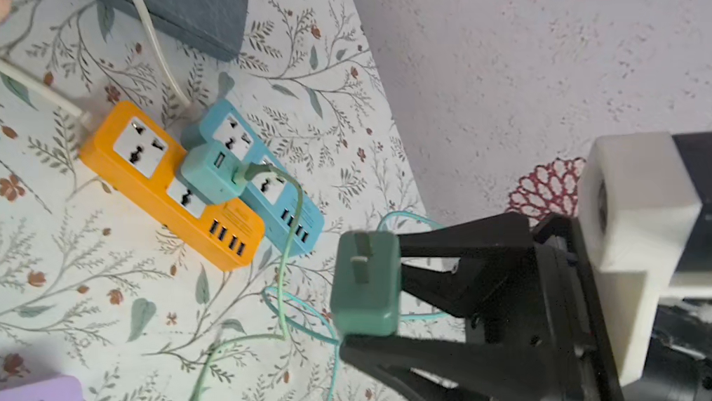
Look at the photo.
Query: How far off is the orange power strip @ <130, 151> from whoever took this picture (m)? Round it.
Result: 0.35 metres
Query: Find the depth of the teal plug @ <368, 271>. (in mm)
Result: 198 millimetres
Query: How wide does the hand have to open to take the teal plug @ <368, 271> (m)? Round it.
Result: 0.03 metres
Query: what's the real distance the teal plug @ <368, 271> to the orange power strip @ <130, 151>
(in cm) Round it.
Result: 23 centimetres
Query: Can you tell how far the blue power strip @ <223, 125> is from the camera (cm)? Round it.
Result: 40 centimetres
